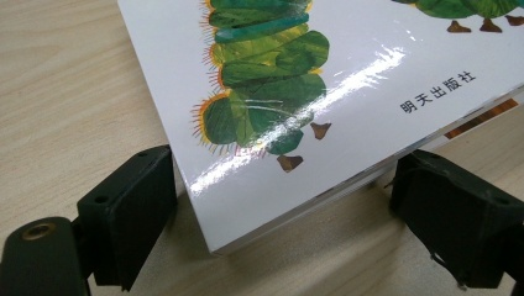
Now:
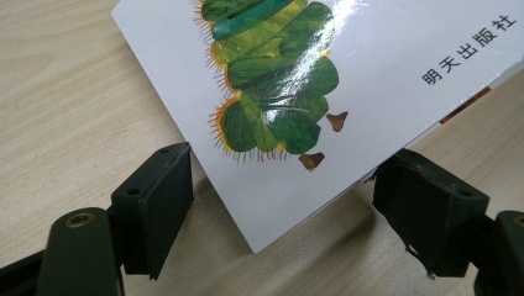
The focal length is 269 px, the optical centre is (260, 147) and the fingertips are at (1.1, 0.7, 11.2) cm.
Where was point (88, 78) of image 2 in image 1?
[88, 69]
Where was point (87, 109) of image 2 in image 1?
[83, 98]
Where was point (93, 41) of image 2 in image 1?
[99, 34]
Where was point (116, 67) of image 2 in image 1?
[116, 59]
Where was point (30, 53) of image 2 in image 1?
[40, 44]
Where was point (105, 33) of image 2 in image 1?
[112, 27]
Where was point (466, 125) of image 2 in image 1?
[477, 138]
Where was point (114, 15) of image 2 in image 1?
[121, 10]
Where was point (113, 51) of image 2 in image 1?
[116, 44]
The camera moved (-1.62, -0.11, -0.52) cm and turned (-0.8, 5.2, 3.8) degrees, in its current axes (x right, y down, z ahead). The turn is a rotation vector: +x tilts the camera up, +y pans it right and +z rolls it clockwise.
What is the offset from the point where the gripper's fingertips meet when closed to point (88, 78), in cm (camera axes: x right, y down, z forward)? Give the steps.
Match in image 1: (88, 69)
Lens distortion: small
With the camera's turn undone = (88, 69) rotated by (0.8, -5.2, -3.8) degrees = (45, 73)
Disparity in x = 45 - 88 = -43 px
Pixels from centre = 45 - 260 = -215 px
Depth = (focal length * move right - pixels from centre * move ahead) / disparity = (269 * (-1.62) - (-215) * (-0.52)) / (-43) = (-435.78 - 111.8) / (-43) = -547.58 / (-43) = 12.7 cm
Right of the camera = (x - centre x) * depth / focal length = (88 - 260) * 12.7 / 269 = -8.1 cm
Down from the camera = (y - centre y) * depth / focal length = (78 - 147) * 12.7 / 269 = -3.3 cm
From the fingertips = (right, down, depth) - fingertips = (-8.1, -3.3, 12.7) - (1.1, 0.7, 11.2) = (-9.2, -4.0, 1.5) cm
Between the fingers? no
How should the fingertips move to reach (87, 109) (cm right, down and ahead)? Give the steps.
Match in image 1: (83, 98)
Lens distortion: small
With the camera's turn undone = (83, 98) rotated by (0.8, -5.2, -3.8) degrees = (42, 104)
Disparity in x = 42 - 87 = -45 px
Pixels from centre = 42 - 260 = -218 px
Depth = (focal length * move right - pixels from centre * move ahead) / disparity = (269 * (-1.62) - (-218) * (-0.52)) / (-45) = (-435.78 - 113.36) / (-45) = -549.14 / (-45) = 12.2 cm
Right of the camera ≈ -8.0 cm
Down from the camera ≈ -1.8 cm
From the fingertips = (right, down, depth) - fingertips = (-8.0, -1.8, 12.2) - (1.1, 0.7, 11.2) = (-9.1, -2.5, 1.0) cm
Between the fingers? no
